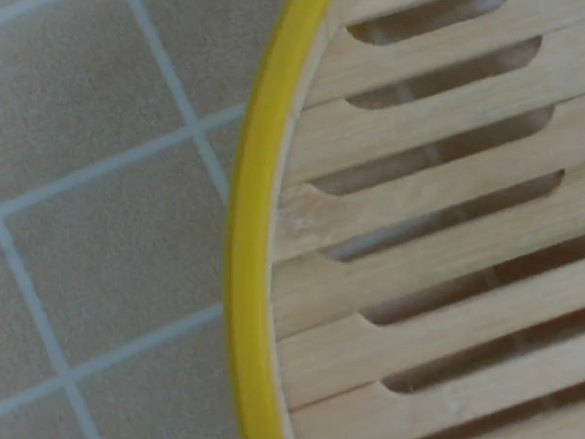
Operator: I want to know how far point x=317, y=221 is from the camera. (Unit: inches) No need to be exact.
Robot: Estimated at 7 in.
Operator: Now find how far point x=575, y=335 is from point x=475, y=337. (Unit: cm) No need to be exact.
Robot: Roughly 2 cm.
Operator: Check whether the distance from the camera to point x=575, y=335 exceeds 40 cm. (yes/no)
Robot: No.
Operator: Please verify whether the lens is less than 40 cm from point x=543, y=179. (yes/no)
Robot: Yes.
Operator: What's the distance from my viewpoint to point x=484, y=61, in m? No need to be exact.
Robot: Estimated at 0.17 m.
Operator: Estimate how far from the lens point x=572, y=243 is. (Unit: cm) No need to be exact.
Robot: Maybe 17 cm.
